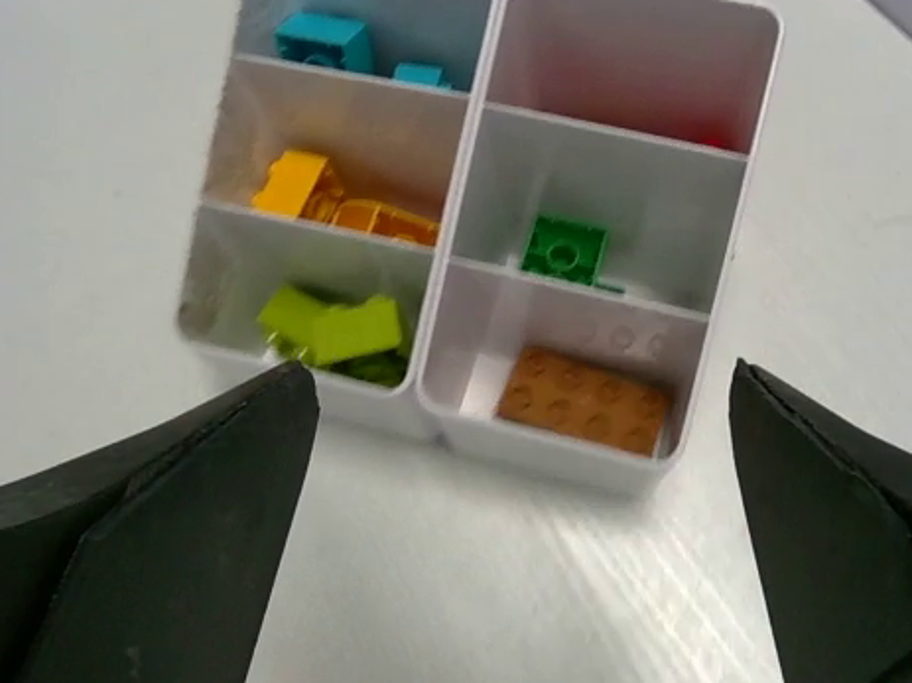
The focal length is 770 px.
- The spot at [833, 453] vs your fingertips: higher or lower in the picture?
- Lower.
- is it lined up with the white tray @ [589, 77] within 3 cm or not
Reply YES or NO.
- NO.
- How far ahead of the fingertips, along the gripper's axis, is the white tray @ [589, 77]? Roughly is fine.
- 0.18 m.
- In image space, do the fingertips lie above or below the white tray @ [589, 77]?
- Below.
